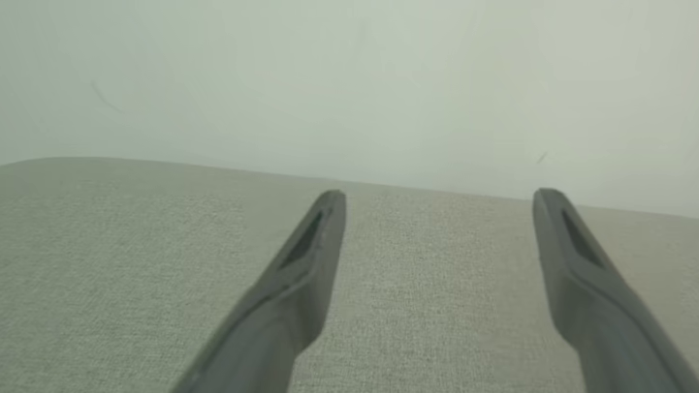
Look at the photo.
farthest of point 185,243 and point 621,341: point 185,243
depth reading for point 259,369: 71 mm
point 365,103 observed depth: 632 mm
